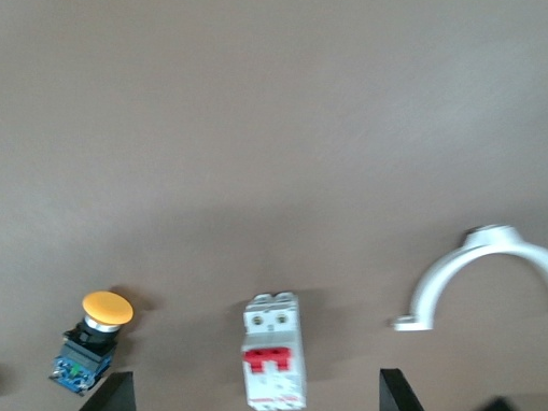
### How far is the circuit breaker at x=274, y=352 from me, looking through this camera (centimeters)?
27.4 cm

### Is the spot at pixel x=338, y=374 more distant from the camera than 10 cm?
yep

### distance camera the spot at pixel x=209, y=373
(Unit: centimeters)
35.1 cm

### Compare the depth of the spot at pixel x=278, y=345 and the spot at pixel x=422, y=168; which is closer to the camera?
the spot at pixel x=278, y=345

